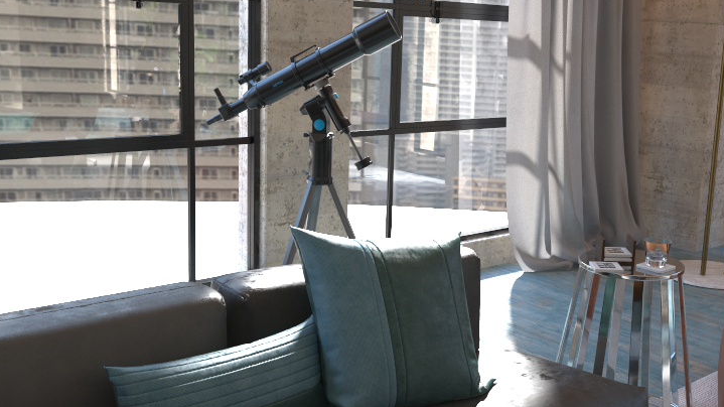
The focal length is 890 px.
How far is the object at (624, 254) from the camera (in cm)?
298.7
